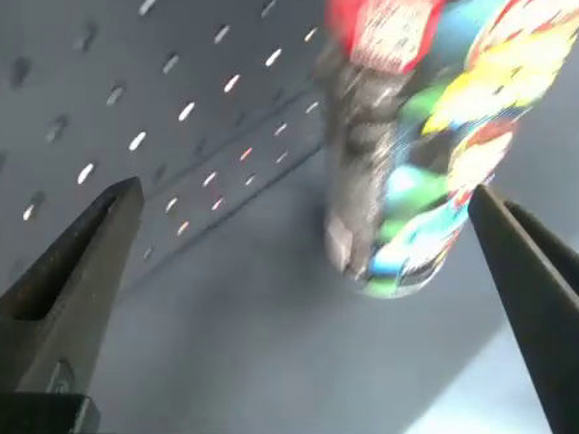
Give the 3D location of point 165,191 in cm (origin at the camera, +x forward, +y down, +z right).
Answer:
(20.4, -1.3, -6.1)

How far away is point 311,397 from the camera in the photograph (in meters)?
0.202

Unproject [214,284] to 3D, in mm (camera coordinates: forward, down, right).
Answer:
(231, 37, -41)

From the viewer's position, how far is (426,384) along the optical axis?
20.5 centimetres

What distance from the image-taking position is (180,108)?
17.8cm

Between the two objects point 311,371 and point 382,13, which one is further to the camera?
point 311,371

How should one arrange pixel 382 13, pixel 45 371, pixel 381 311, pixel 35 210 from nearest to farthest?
1. pixel 45 371
2. pixel 382 13
3. pixel 35 210
4. pixel 381 311

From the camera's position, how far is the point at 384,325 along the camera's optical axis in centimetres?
22.1

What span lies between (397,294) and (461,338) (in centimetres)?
3.8

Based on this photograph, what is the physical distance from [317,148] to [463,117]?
0.143m

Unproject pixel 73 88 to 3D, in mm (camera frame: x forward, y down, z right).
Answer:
(140, -44, -73)

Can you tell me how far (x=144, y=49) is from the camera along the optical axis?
0.491ft

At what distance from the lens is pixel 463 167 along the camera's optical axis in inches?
6.35

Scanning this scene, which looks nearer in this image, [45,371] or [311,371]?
[45,371]

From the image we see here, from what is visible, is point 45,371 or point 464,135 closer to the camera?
point 45,371

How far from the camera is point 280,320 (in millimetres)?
221

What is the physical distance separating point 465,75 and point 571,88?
260 millimetres

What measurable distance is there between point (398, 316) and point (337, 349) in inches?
1.46

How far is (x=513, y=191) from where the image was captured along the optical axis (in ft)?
0.892

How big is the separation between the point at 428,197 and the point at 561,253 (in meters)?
0.077

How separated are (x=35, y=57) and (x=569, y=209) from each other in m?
0.288

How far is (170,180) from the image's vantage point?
0.661 ft

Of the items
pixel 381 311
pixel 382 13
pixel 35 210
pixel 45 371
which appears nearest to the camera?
pixel 45 371
